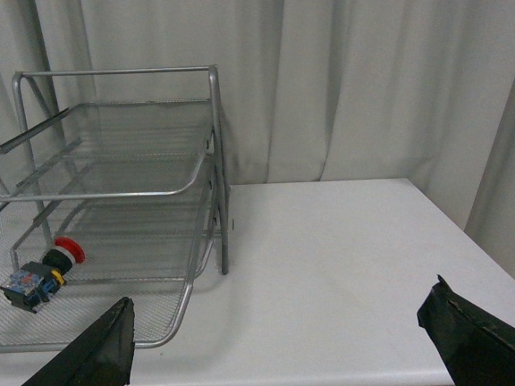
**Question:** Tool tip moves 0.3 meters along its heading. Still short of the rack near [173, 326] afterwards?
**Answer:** no

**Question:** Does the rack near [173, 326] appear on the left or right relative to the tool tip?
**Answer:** left

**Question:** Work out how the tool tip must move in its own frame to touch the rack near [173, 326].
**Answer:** 0.060 meters left / 0.155 meters down / 0.134 meters forward

